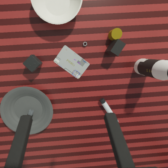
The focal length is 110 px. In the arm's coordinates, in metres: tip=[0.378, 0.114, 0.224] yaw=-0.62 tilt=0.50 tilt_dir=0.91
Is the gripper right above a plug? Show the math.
Plug: at (31, 112)
Spot straight below the gripper: (65, 74)
Error right in the picture ≈ -0.100 m
Error up in the picture ≈ -0.102 m
Picture right, in the arm's axes = (cos(yaw), sin(yaw)) = (cos(-0.62), sin(-0.62)) = (0.814, -0.581)
Picture up, in the arm's axes = (-sin(yaw), cos(yaw)) = (0.581, 0.814)
Move = error right × picture right + error up × picture up = -0.100 × (0.814, -0.581) + (-0.102) × (0.581, 0.814) = (-0.141, -0.025) m
Goal = tip + move = (0.378, 0.114) + (-0.141, -0.025) = (0.237, 0.089) m
Distance to move = √((-0.141)² + (-0.025)²) = 0.143 m
Lined up (within 0.02 m)? 0.143 ≥ 0.02, so no
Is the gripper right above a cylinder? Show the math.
Cylinder: at (115, 34)
Spot straight below the gripper: (65, 74)
Error right in the picture ≈ 0.125 m
Error up in the picture ≈ 0.102 m
Picture right, in the arm's axes = (cos(yaw), sin(yaw)) = (cos(-0.62), sin(-0.62)) = (0.814, -0.581)
Picture up, in the arm's axes = (-sin(yaw), cos(yaw)) = (0.581, 0.814)
Move = error right × picture right + error up × picture up = 0.125 × (0.814, -0.581) + 0.102 × (0.581, 0.814) = (0.161, 0.010) m
Goal = tip + move = (0.378, 0.114) + (0.161, 0.010) = (0.539, 0.124) m
Distance to move = √(0.161² + 0.010²) = 0.161 m
Lined up (within 0.02 m)? 0.161 ≥ 0.02, so no
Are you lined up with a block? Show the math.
Block: at (32, 63)
Spot straight below the gripper: (65, 74)
Error right in the picture ≈ -0.081 m
Error up in the picture ≈ 0.037 m
Picture right, in the arm's axes = (cos(yaw), sin(yaw)) = (cos(-0.62), sin(-0.62)) = (0.814, -0.581)
Picture up, in the arm's axes = (-sin(yaw), cos(yaw)) = (0.581, 0.814)
Move = error right × picture right + error up × picture up = -0.081 × (0.814, -0.581) + 0.037 × (0.581, 0.814) = (-0.044, 0.077) m
Goal = tip + move = (0.378, 0.114) + (-0.044, 0.077) = (0.334, 0.191) m
Distance to move = √((-0.044)² + 0.077²) = 0.089 m
Lined up (within 0.02 m)? 0.089 ≥ 0.02, so no
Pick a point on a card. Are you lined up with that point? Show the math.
Card: at (71, 62)
Spot straight below the gripper: (65, 74)
Error right in the picture ≈ 0.017 m
Error up in the picture ≈ 0.034 m
Picture right, in the arm's axes = (cos(yaw), sin(yaw)) = (cos(-0.62), sin(-0.62)) = (0.814, -0.581)
Picture up, in the arm's axes = (-sin(yaw), cos(yaw)) = (0.581, 0.814)
Move = error right × picture right + error up × picture up = 0.017 × (0.814, -0.581) + 0.034 × (0.581, 0.814) = (0.034, 0.018) m
Goal = tip + move = (0.378, 0.114) + (0.034, 0.018) = (0.412, 0.132) m
Distance to move = √(0.034² + 0.018²) = 0.038 m
Lined up (within 0.02 m)? 0.038 ≥ 0.02, so no
